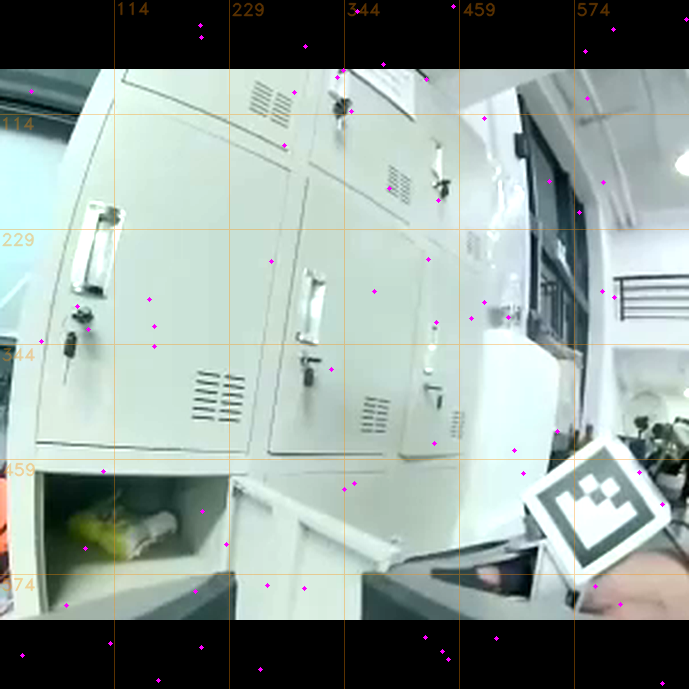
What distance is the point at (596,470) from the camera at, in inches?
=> Approx. 6.8 inches
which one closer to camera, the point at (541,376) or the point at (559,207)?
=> The point at (541,376)
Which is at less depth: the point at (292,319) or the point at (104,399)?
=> The point at (104,399)
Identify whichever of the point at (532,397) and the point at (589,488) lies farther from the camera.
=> The point at (532,397)
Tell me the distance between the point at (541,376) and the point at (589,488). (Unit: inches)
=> Approx. 39.6 inches
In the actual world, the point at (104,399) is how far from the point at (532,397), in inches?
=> Approx. 42.3 inches
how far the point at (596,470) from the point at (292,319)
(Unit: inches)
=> Approx. 15.9 inches
